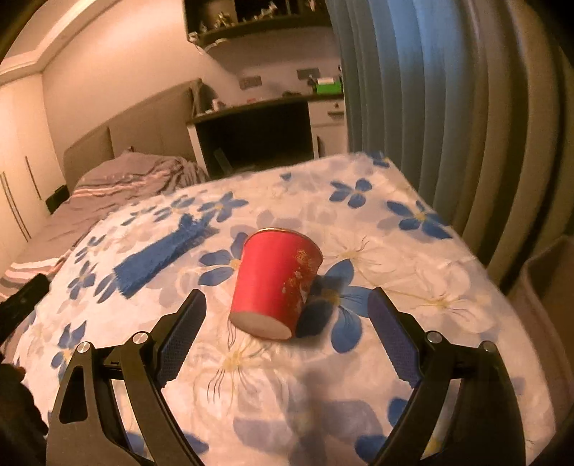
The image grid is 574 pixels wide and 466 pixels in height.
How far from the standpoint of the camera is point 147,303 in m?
0.224

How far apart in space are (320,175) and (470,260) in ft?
1.061

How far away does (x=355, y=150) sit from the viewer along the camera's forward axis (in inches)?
41.74

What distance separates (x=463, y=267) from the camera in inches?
7.59

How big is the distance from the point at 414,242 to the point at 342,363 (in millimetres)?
177

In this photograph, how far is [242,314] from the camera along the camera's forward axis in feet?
0.507

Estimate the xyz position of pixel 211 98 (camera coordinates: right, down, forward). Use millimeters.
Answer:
(-592, -1085, 1457)

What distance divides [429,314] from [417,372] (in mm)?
144

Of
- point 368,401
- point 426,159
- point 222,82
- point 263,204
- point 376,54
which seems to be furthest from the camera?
point 222,82

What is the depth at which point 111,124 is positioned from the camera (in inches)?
51.14

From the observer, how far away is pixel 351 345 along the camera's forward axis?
0.530 ft

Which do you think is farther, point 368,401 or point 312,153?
point 312,153

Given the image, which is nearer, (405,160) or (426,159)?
(426,159)

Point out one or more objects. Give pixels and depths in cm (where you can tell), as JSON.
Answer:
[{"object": "brown bin", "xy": [545, 287]}, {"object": "blue mesh cloth", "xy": [161, 255]}, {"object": "red paper cup", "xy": [276, 283], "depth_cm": 16.4}, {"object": "flowered cloth", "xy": [413, 251], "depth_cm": 23.4}, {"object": "grey-blue curtain", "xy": [448, 108], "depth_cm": 29.8}]

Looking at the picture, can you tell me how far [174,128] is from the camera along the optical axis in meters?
1.313

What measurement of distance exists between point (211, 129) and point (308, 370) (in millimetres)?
1486

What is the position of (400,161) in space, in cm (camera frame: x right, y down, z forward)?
(37.0, -23.6, 61.9)

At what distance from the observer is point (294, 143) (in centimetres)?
133.4
